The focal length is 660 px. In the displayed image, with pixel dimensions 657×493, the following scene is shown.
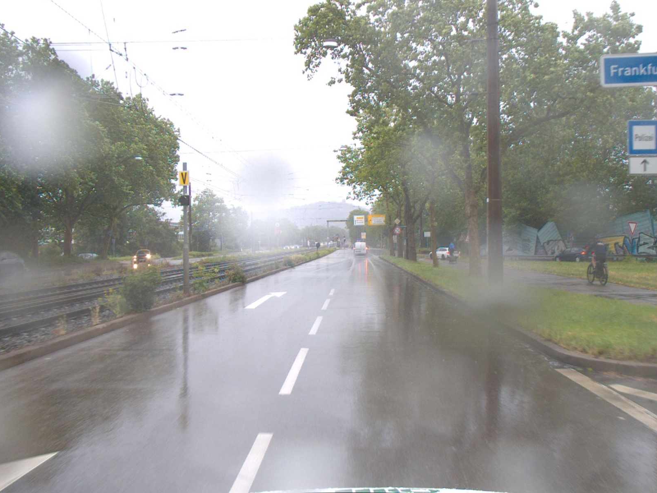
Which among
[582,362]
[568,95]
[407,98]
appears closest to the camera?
[582,362]

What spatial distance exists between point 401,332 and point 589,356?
169ft

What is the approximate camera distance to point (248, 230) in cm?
1892

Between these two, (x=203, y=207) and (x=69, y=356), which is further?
(x=203, y=207)

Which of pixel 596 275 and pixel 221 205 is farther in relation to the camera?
pixel 221 205

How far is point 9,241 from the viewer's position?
52.1 m

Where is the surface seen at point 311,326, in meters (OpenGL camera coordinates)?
(-0.31, -1.43, -12.46)

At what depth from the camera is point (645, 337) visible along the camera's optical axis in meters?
8.40

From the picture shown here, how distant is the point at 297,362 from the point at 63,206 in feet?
203

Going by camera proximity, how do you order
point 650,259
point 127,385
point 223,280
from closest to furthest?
1. point 127,385
2. point 650,259
3. point 223,280

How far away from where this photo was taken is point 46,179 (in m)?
62.6

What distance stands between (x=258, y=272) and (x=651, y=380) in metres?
24.3

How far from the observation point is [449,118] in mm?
29613

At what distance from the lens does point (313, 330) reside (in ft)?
37.7

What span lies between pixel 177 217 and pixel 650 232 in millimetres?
13531

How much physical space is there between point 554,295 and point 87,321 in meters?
11.1

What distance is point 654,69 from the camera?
10685 millimetres

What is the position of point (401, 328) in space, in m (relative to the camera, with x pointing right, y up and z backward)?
(6.60, -7.05, -59.60)

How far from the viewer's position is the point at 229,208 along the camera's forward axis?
19.0 m

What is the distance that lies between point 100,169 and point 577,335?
195ft

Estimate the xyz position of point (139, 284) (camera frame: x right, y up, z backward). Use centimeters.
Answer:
(-378, -74, -1343)

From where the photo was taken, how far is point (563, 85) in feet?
39.2

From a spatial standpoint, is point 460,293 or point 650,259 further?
point 460,293
